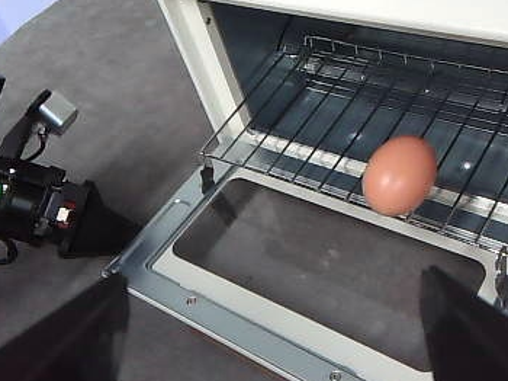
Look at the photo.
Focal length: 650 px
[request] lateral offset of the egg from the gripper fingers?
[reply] Right by 8.0 centimeters
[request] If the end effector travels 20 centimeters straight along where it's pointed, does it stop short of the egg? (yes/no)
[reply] Yes
